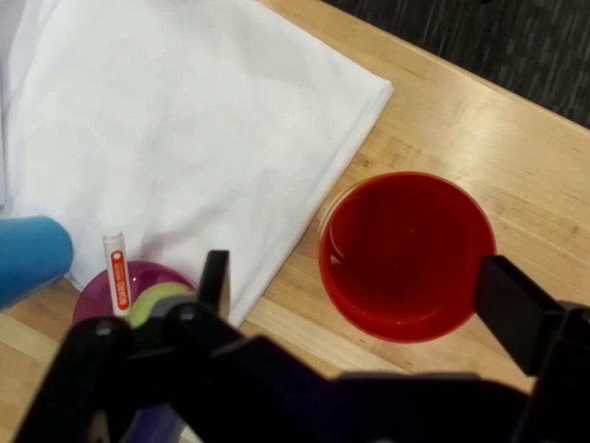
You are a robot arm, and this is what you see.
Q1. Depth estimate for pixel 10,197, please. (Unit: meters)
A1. Approximately 0.407 m

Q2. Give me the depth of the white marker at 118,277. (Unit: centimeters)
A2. Approximately 35.5 cm

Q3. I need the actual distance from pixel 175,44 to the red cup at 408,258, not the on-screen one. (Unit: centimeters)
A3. Approximately 27.4 cm

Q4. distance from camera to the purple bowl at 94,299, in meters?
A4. Approximately 0.375 m

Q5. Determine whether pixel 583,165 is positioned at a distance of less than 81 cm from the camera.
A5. Yes

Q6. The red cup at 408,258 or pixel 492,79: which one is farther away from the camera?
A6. Pixel 492,79

